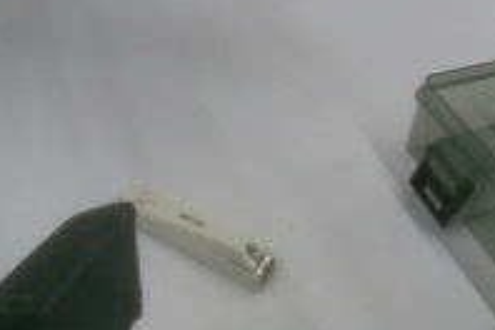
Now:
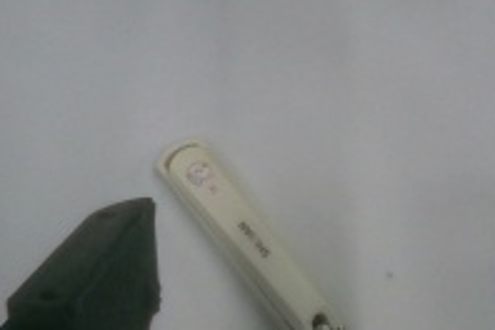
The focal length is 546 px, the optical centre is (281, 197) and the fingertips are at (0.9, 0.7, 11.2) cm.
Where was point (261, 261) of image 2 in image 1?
[201, 229]
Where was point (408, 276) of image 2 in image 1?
[306, 226]
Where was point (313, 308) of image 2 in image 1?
[244, 241]
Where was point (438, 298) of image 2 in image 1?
[331, 231]
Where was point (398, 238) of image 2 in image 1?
[290, 204]
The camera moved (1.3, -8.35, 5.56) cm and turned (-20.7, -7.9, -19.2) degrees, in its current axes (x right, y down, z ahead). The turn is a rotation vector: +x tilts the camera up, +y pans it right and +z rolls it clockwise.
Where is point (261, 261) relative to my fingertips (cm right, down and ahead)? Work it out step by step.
Match in image 1: (201, 229)
Lens distortion: small
Corrected for the turn = (201, 229) rotated by (20.7, 7.9, 19.2) degrees = (302, 14)
Shift in y = 14 − 261 = -247 px
Pixels from centre = 14 − 197 = -183 px
Depth = (focal length × move down − pixels from centre × move ahead) ÷ shift = (546 × (-8.35) − (-183) × 5.56) ÷ (-247) = (-4559.1 − (-1017.48)) ÷ (-247) = -3541.62 ÷ (-247) = 14.3 cm
Right of the camera = (x − centre x) × depth ÷ focal length = (261 − 281) × 14.3 ÷ 546 = -0.5 cm
Down from the camera = (y − centre y) × depth ÷ focal length = (261 − 197) × 14.3 ÷ 546 = 1.7 cm
Offset = (right, down, depth) − fingertips = (-0.5, 1.7, 14.3) − (0.9, 0.7, 11.2) = (-1.4, 1.0, 3.1) cm
Is that point where the fingertips would close? no
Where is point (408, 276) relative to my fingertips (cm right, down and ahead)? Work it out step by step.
Match in image 1: (306, 226)
Lens distortion: small
Corrected for the turn = (306, 226) rotated by (20.7, 7.9, 19.2) degrees = (407, 46)
Shift in y = 46 − 276 = -230 px
Pixels from centre = 46 − 197 = -151 px
Depth = (focal length × move down − pixels from centre × move ahead) ÷ shift = (546 × (-8.35) − (-151) × 5.56) ÷ (-230) = (-4559.1 − (-839.56)) ÷ (-230) = -3719.54 ÷ (-230) = 16.2 cm
Right of the camera = (x − centre x) × depth ÷ focal length = (408 − 281) × 16.2 ÷ 546 = 3.8 cm
Down from the camera = (y − centre y) × depth ÷ focal length = (276 − 197) × 16.2 ÷ 546 = 2.3 cm
Offset = (right, down, depth) − fingertips = (3.8, 2.3, 16.2) − (0.9, 0.7, 11.2) = (2.9, 1.6, 5.0) cm
Is that point where the fingertips would close? no
